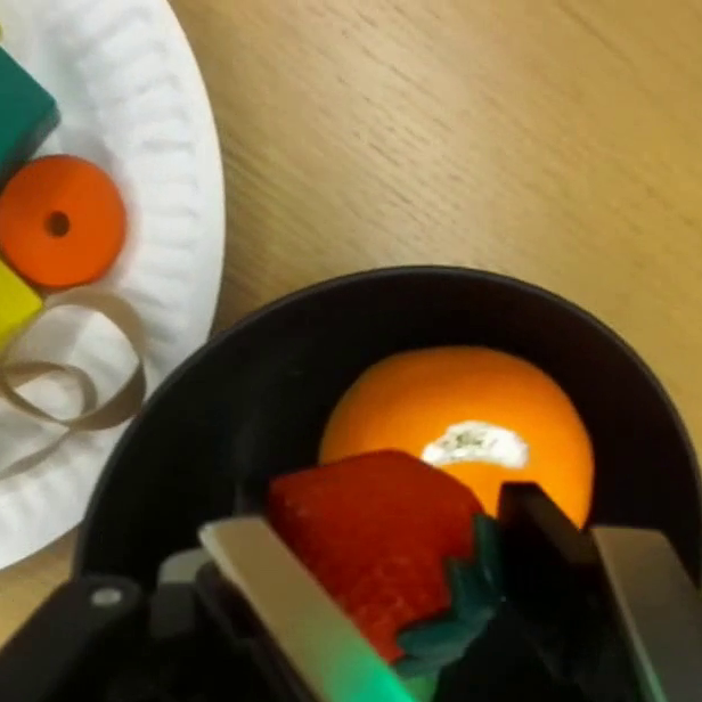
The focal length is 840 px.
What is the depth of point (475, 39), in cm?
25.2
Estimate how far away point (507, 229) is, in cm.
26.5
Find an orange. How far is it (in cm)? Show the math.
Pixel: (445, 399)
Opposite edges: (350, 388), (594, 462)
Size in the image = sqrt((594 - 350)^2 + (462 - 388)^2) = 255 px
Physical size ≈ 6.6 cm
Depth = focal length * physical size / size in the image = 840 * 6.6 / 255 = 21.7 cm
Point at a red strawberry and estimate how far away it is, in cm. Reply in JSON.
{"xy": [365, 529], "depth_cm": 14.2}
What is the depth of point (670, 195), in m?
0.270
